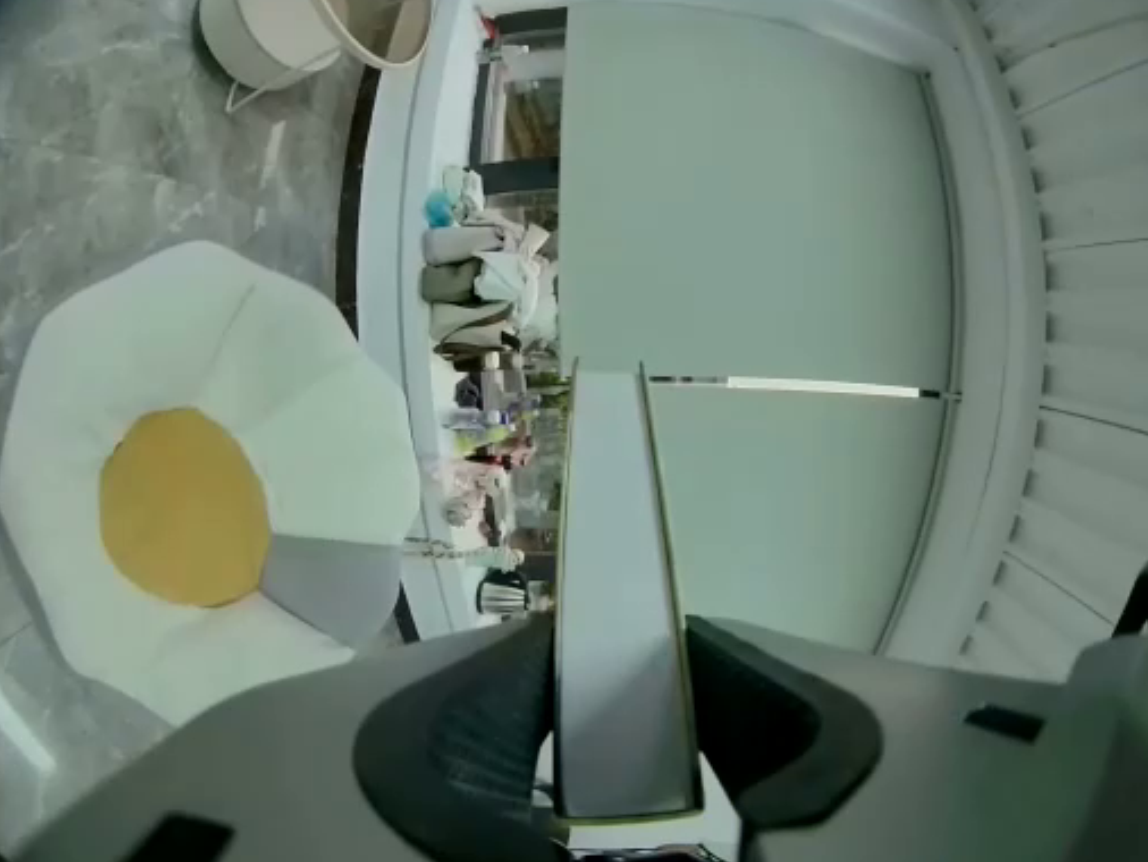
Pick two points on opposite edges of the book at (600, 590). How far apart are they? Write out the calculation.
Real span ≈ 3.6 cm
Edge pixels: (556, 595), (676, 583)
Apparent span = √((676 − 556)² + (595 − 583)²) = 121 px
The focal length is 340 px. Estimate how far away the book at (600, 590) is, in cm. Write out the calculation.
Depth = focal length × real span / apparent span = 340 × 3.6 / 121 = 10.1 cm
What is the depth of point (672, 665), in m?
0.084
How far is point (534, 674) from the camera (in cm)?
7.7
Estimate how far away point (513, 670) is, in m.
0.070
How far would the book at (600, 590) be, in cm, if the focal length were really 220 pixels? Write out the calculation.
Depth = focal length × real span / apparent span = 220 × 3.6 / 121 = 6.5 cm
